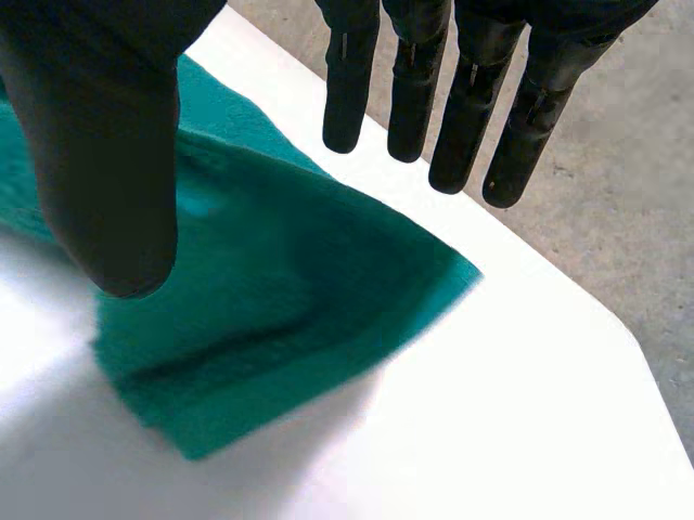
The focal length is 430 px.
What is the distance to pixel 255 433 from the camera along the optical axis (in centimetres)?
17.5

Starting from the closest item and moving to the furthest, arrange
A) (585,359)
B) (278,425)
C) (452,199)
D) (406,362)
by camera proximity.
(278,425) < (406,362) < (585,359) < (452,199)

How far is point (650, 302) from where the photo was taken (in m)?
0.60

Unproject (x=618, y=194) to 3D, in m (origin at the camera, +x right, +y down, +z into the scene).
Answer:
(0.369, -0.083, 0.568)

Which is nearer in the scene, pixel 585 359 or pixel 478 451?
pixel 478 451

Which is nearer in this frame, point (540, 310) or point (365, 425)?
point (365, 425)

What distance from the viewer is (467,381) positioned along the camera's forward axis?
27.6 cm

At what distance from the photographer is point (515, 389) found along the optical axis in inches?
11.94

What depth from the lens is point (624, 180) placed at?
560 millimetres

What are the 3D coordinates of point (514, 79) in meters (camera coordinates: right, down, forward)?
(0.228, -0.235, 0.564)

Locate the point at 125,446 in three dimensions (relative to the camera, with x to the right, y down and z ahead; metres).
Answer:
(-0.075, 0.066, 0.146)

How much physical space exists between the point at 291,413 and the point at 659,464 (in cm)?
35.0

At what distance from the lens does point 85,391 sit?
15.1cm

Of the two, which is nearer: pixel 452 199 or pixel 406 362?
pixel 406 362

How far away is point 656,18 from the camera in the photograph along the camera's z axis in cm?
49.2

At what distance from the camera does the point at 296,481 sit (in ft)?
0.56

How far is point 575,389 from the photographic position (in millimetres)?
360

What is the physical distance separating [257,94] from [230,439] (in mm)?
381

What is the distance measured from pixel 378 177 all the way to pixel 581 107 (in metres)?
0.30

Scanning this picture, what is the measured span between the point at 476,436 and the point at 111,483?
0.612ft

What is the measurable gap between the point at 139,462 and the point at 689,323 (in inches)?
27.93

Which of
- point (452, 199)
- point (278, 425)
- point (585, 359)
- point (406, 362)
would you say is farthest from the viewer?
point (452, 199)

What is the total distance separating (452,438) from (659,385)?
58.3cm
